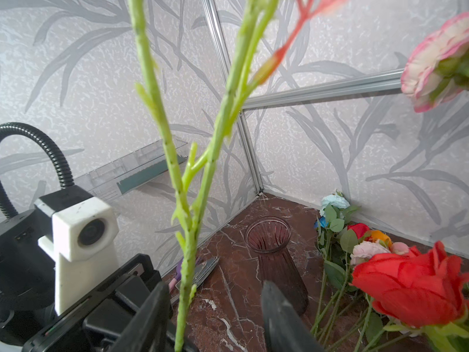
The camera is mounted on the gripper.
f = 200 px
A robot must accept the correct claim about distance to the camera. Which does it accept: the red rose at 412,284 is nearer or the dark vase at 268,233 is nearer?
the red rose is nearer
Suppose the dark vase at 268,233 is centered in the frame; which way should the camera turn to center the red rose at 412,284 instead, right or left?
right
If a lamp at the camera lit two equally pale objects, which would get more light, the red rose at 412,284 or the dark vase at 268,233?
the red rose
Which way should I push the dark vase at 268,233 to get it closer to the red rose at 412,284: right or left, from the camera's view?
right
